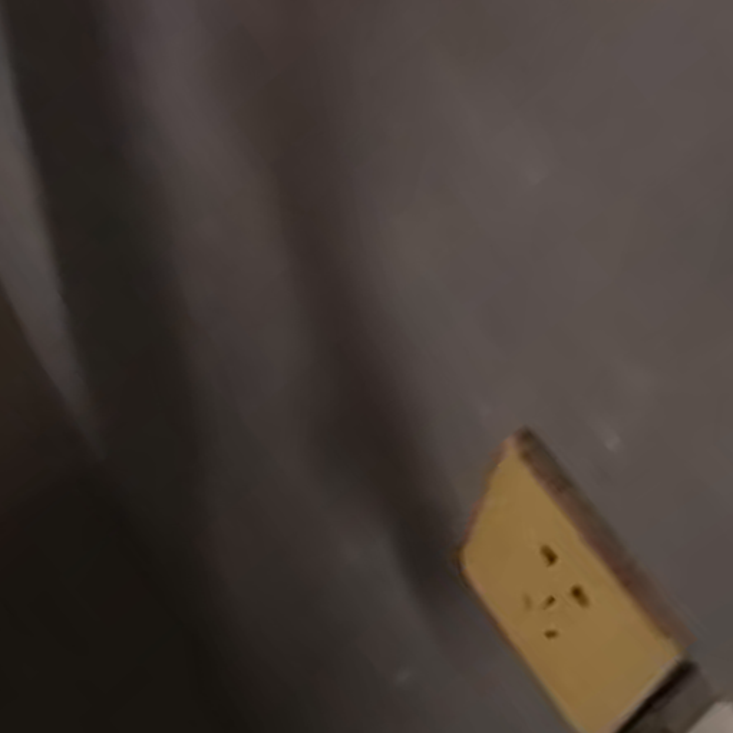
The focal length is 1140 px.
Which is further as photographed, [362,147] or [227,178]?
[227,178]

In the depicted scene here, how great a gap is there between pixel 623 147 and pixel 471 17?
6.4cm

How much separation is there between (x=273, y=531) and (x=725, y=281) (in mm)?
466

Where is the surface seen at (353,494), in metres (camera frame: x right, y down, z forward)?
(-0.007, 0.061, 0.548)

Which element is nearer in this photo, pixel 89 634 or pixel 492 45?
pixel 492 45

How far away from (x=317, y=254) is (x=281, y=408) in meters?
0.136

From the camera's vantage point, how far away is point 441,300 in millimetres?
400

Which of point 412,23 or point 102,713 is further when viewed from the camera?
point 102,713

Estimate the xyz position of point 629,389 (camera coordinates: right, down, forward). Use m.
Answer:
(0.070, 0.007, 0.324)

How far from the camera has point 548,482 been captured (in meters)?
0.368

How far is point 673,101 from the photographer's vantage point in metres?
0.270

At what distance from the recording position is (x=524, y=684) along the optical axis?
45.9 cm

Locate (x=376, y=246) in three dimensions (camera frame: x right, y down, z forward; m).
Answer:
(0.003, -0.044, 0.432)

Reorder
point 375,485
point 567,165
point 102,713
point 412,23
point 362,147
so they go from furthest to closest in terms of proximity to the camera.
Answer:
1. point 102,713
2. point 375,485
3. point 362,147
4. point 412,23
5. point 567,165

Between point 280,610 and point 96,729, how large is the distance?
0.469 meters

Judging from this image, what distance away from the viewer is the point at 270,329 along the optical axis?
573 mm

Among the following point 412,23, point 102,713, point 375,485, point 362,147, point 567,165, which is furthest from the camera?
point 102,713

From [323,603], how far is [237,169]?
0.896 feet

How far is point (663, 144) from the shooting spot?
278 mm

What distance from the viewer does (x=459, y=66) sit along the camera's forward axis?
0.340 meters

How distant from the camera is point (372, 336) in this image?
462mm

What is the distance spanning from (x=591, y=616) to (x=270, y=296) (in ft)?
0.794

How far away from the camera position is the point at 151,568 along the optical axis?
1.137 meters
